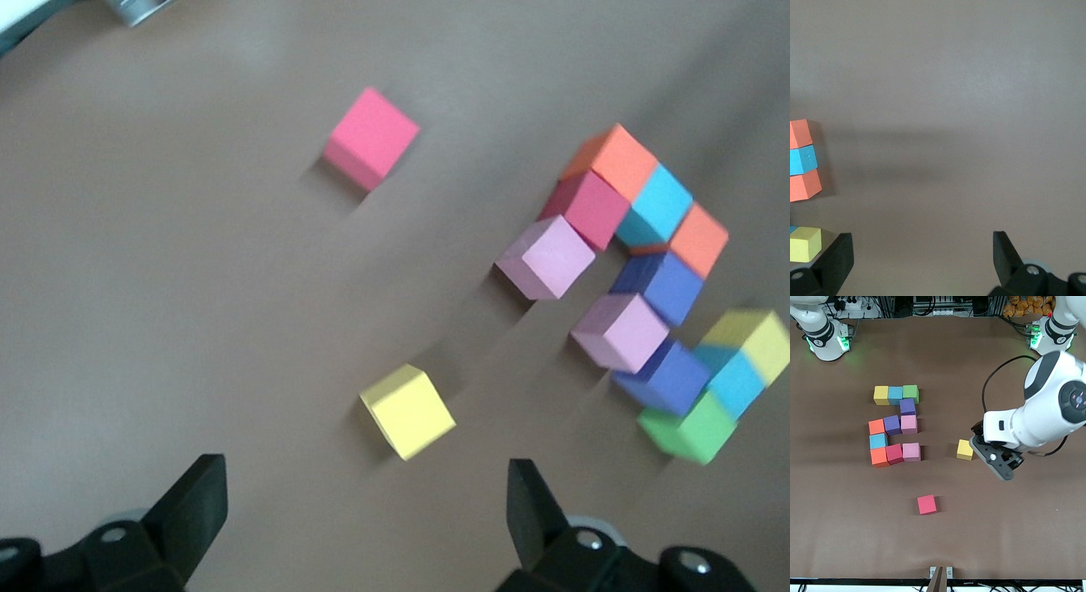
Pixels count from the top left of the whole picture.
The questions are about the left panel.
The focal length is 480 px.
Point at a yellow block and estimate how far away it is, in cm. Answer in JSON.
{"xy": [406, 411], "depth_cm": 44.3}
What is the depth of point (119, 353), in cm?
44.3
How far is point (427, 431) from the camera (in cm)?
44.8
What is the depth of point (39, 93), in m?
0.427
